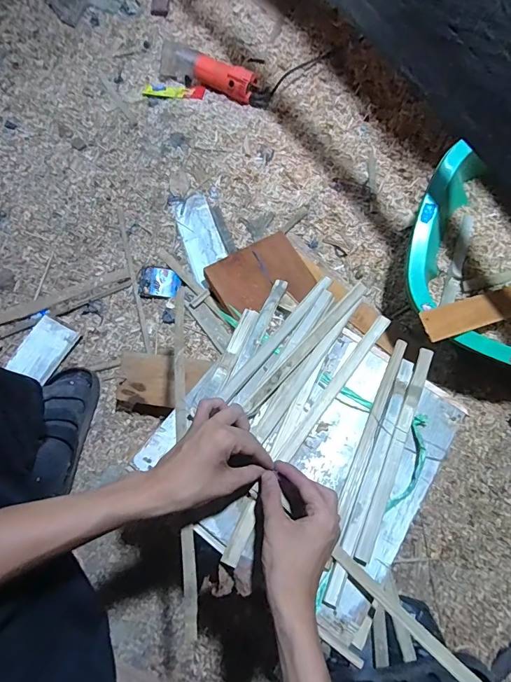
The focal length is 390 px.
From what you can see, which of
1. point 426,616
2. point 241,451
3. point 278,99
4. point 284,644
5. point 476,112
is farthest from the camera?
point 278,99

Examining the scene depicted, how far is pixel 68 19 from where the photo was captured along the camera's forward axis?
3.850 ft

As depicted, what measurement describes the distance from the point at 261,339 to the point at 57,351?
490 mm

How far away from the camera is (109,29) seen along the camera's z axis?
1.183 metres

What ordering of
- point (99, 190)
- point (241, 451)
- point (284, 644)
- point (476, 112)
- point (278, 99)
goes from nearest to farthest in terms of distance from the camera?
point (284, 644), point (241, 451), point (476, 112), point (99, 190), point (278, 99)

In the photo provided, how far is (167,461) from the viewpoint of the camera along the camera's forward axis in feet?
1.307

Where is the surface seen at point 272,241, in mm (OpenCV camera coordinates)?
(39, -225, 890)

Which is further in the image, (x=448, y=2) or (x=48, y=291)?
(x=48, y=291)

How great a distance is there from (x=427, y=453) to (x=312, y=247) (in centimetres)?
58.2

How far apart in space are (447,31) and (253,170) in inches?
21.31

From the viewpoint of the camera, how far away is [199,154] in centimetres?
101.5

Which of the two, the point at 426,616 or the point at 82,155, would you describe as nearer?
the point at 426,616

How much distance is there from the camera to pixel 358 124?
99.1 centimetres

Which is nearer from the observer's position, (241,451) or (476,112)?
(241,451)

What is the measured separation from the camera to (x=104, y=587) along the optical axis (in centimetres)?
67.6

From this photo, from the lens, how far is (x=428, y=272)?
0.756 m

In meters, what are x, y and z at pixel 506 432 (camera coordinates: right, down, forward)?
(0.526, 0.191, 0.825)

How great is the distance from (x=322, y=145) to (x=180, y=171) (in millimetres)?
366

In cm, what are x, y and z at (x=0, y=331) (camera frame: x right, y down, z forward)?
(-53.6, -2.0, 82.8)

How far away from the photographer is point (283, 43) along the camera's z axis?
3.514ft

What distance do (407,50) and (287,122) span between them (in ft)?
1.586

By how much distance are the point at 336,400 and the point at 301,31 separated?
1.052 m

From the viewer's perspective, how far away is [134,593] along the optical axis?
0.680 m
